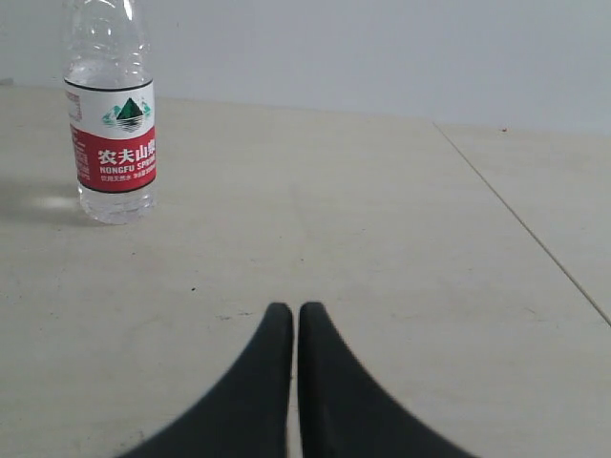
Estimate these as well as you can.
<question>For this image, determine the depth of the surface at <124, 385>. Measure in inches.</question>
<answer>11.2 inches</answer>
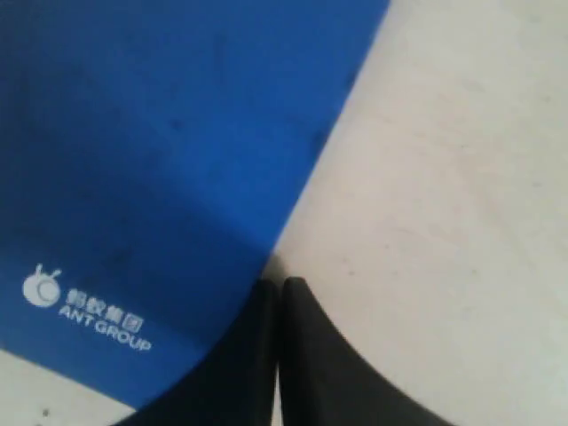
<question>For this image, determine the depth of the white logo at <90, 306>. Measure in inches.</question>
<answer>4.5 inches</answer>
